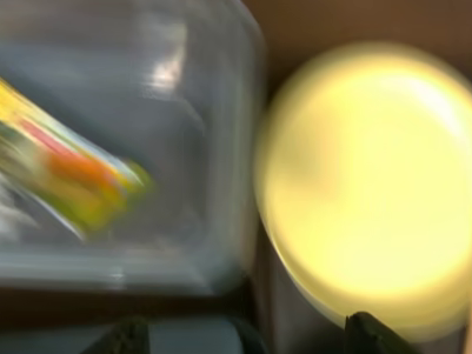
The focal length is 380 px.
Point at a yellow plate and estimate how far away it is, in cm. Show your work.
Position in the image: (385, 179)
Opposite edges: (321, 57), (456, 326)
Size in pixels = √((456 - 321)² + (326 - 57)²) = 301 px
True size ≈ 21.6 cm
Depth = focal length × true size / size in pixels = 380 × 21.6 / 301 = 27.3 cm
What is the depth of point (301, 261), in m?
0.252
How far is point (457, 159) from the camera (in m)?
0.273
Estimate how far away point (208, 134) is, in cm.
25.6
